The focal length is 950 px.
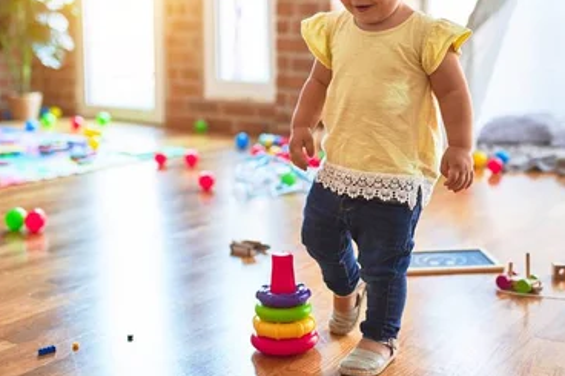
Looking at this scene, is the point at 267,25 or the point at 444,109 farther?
the point at 267,25

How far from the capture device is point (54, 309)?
2262 millimetres

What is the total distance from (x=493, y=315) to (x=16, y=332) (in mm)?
1054

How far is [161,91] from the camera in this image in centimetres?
566

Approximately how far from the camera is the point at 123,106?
593 centimetres

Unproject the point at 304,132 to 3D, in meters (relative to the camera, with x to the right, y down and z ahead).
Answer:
(0.05, -0.11, 1.94)

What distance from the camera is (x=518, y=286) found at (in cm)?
230

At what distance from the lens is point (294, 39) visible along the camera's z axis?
4.91 m

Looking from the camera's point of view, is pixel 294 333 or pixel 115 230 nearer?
pixel 294 333

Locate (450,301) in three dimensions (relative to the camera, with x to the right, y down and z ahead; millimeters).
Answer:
(401, 271, 2254)

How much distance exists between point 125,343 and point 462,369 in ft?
2.31

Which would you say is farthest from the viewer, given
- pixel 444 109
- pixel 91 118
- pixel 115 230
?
pixel 91 118

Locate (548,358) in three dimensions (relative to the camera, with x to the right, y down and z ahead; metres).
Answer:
(0.53, 0.34, 1.87)

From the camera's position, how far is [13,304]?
7.55 ft

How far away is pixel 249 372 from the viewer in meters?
1.85

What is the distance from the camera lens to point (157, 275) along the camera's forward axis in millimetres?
2528

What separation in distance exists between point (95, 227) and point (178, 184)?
2.46 feet

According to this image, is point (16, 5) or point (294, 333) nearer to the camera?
point (294, 333)

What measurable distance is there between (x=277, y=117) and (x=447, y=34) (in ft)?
11.0

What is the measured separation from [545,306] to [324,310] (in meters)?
0.52

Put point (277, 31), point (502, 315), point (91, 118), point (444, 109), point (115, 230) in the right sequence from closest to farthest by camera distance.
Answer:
point (444, 109), point (502, 315), point (115, 230), point (277, 31), point (91, 118)

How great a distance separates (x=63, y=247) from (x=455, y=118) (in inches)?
58.0

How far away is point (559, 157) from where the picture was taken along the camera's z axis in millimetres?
3995
